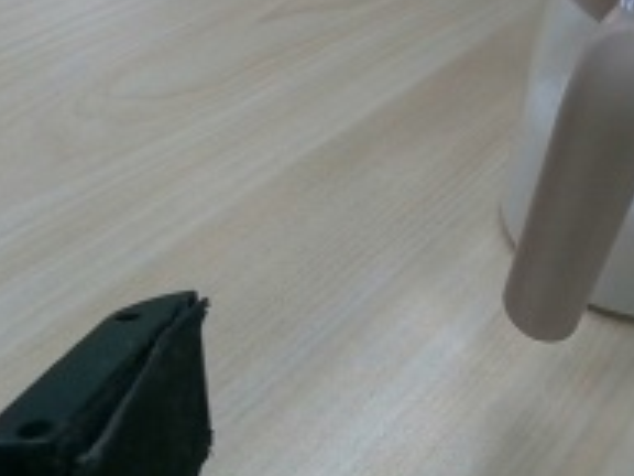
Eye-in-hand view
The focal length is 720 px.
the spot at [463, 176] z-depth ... 0.225 meters
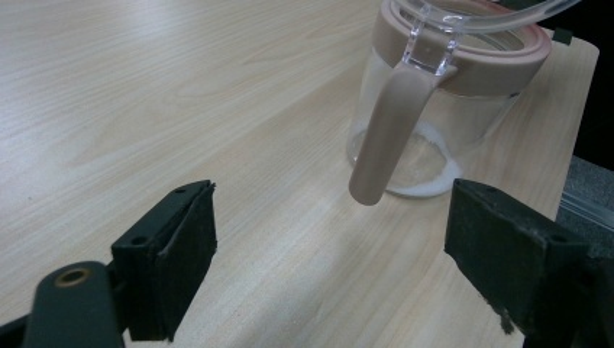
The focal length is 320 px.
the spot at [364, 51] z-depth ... 0.325 meters
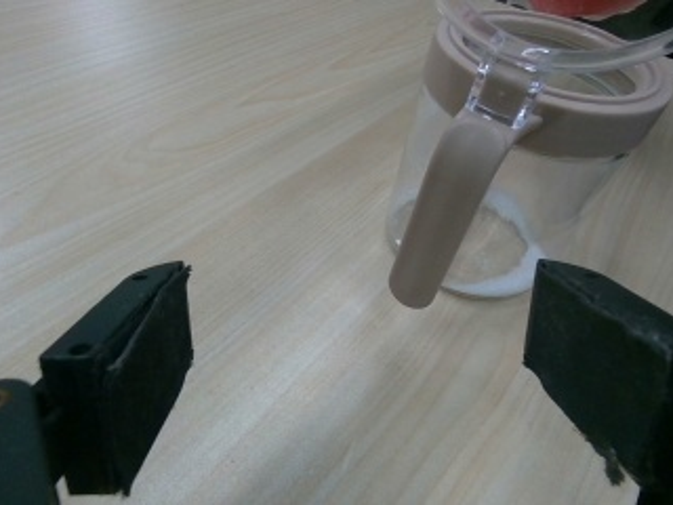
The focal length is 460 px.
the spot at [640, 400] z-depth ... 0.069 meters
